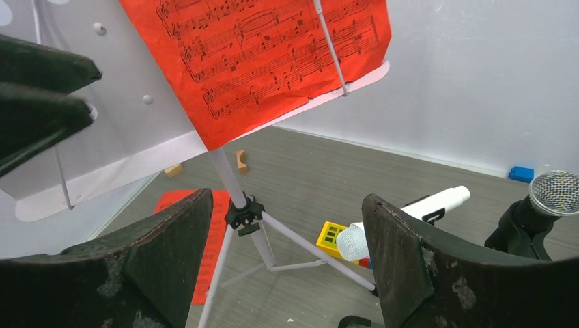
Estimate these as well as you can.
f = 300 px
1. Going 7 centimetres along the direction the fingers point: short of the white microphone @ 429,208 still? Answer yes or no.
Yes.
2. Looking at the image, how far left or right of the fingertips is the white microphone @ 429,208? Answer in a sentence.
Lining my fingers up with the white microphone @ 429,208 takes a sideways move of 20.5 centimetres right.
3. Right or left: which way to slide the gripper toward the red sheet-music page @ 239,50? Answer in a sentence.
To reach the red sheet-music page @ 239,50, the hand has to go left.
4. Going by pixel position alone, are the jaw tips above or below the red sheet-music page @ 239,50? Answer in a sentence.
The jaw tips appear below the red sheet-music page @ 239,50 in the picture.
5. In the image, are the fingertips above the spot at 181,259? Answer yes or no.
Yes.
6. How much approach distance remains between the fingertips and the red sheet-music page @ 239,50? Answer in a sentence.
In the gripper's forward direction, the gap from the tips to the red sheet-music page @ 239,50 measures 15.1 centimetres.
